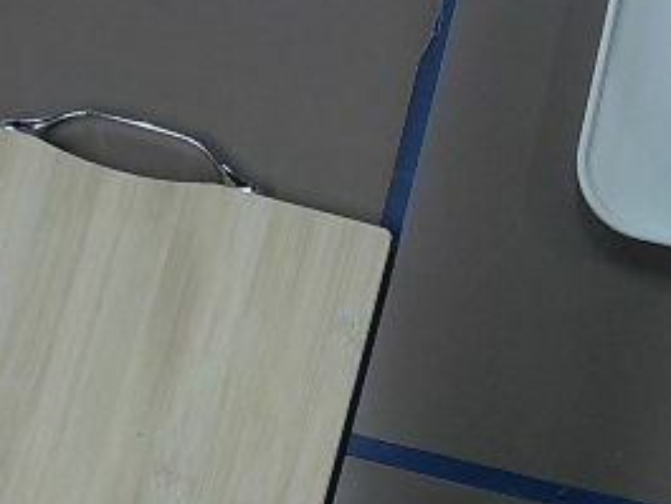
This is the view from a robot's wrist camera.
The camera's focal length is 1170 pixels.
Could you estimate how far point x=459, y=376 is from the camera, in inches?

approx. 20.2 in

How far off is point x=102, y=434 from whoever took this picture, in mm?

approx. 502 mm

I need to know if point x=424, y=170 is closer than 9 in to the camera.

no

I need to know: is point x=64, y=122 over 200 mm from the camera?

yes

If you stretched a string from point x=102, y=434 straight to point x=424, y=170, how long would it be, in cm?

approx. 18.1 cm

